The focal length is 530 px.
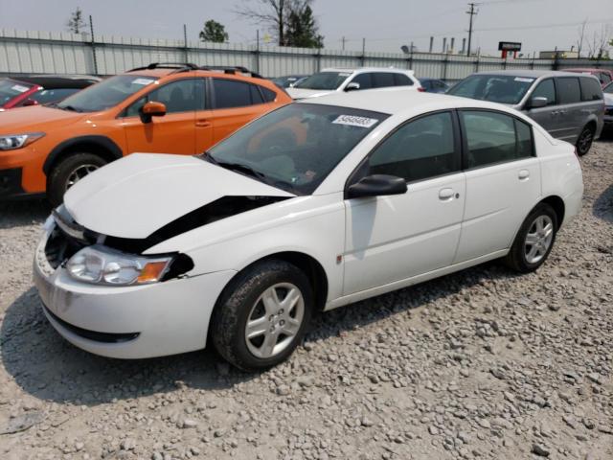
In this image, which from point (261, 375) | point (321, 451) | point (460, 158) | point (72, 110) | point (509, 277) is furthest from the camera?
point (72, 110)

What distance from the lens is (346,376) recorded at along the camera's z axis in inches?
129

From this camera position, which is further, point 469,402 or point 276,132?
point 276,132

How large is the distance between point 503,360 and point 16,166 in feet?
16.1

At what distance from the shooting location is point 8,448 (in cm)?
259

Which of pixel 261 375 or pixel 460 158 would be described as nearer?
pixel 261 375

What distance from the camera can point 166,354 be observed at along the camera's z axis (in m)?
2.90

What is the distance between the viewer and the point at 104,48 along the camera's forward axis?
1919 cm

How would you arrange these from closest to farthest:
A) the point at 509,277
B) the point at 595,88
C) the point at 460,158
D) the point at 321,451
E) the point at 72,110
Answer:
the point at 321,451 → the point at 460,158 → the point at 509,277 → the point at 72,110 → the point at 595,88

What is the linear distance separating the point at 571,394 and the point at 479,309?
1097mm

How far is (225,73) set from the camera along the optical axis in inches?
280

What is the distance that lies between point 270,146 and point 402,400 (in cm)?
196

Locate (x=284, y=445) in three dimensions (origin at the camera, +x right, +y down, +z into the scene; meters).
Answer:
(-0.11, 1.10, 2.70)

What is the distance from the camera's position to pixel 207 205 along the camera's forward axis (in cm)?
302

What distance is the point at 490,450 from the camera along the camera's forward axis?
2742 mm

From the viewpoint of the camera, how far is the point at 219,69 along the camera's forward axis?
805 centimetres

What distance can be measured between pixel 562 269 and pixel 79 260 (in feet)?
13.9

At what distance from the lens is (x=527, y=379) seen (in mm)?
3334

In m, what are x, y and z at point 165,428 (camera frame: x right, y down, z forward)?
(-0.74, 1.04, 2.77)

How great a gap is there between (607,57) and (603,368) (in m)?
47.5

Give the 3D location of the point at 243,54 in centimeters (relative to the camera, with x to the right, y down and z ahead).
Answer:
(-272, -761, 2291)

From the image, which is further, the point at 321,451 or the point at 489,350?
the point at 489,350

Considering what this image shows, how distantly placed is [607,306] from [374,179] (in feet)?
8.17
